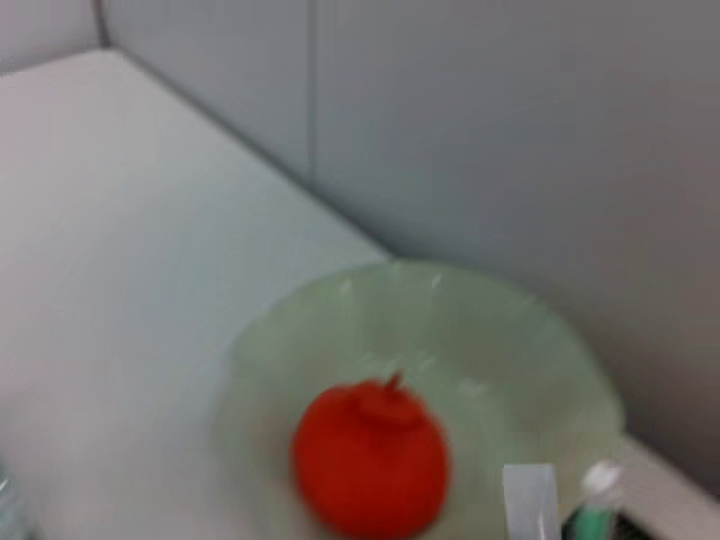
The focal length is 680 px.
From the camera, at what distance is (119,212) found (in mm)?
572

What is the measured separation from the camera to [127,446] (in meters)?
0.405

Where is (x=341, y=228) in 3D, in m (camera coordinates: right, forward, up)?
(-0.022, 0.563, 0.036)

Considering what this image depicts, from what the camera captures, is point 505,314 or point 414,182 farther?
point 414,182

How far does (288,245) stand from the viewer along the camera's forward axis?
0.546 metres

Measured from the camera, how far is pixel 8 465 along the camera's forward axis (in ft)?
1.289

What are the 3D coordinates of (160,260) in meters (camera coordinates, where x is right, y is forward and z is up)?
(-0.160, 0.529, 0.009)

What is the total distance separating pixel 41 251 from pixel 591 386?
0.414 m

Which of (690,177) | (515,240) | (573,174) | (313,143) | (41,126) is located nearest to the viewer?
(690,177)

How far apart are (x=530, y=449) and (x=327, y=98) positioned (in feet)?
1.001

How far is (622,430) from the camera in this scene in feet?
1.604

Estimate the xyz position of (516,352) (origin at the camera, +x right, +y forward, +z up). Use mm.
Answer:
(92, 422, -50)

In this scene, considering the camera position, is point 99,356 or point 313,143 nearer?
point 99,356

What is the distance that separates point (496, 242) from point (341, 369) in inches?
5.75

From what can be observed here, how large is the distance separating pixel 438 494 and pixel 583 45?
0.823 feet

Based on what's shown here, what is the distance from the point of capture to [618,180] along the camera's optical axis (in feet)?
1.301

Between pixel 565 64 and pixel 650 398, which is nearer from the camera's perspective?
pixel 565 64

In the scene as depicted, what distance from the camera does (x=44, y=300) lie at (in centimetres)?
49.2

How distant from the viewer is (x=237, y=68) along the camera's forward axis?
2.023 feet

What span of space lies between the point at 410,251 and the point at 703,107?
259mm

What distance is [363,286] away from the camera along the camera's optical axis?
44.1cm

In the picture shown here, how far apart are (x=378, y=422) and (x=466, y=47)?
0.234m

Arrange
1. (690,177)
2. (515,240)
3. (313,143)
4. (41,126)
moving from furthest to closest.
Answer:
(41,126), (313,143), (515,240), (690,177)
